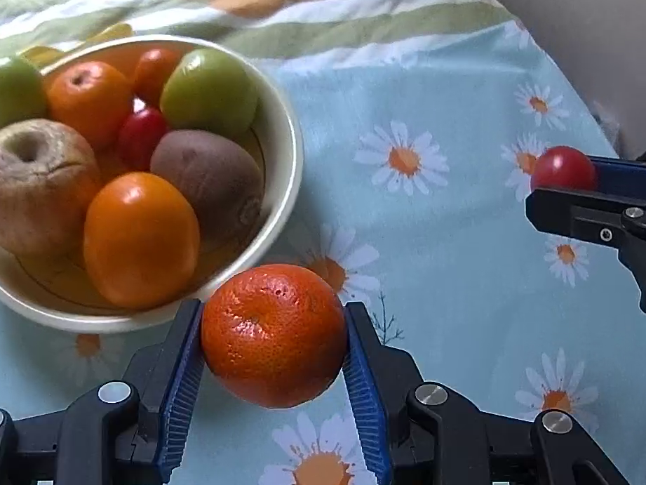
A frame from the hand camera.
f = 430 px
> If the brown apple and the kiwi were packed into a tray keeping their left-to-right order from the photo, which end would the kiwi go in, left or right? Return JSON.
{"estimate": "right"}
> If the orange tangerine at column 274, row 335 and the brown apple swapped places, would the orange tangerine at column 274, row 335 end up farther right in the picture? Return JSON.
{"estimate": "no"}
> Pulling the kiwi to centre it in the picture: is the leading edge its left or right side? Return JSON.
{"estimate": "right"}
